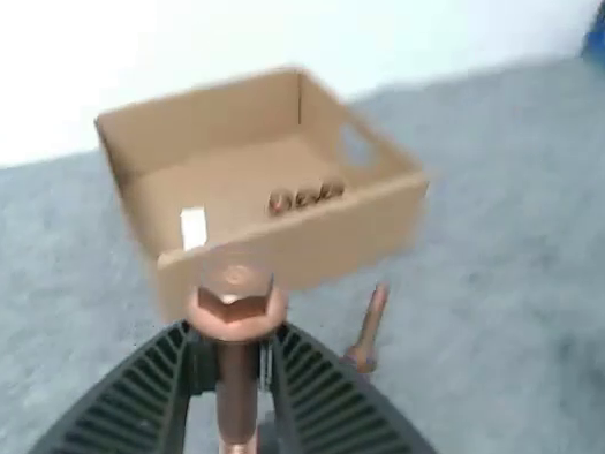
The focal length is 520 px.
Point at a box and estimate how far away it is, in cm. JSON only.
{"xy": [208, 151], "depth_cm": 48.4}
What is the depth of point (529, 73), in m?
0.605
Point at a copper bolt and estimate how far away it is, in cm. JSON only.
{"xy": [361, 355], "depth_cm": 30.9}
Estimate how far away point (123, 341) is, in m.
0.337
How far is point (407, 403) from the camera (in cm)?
30.3
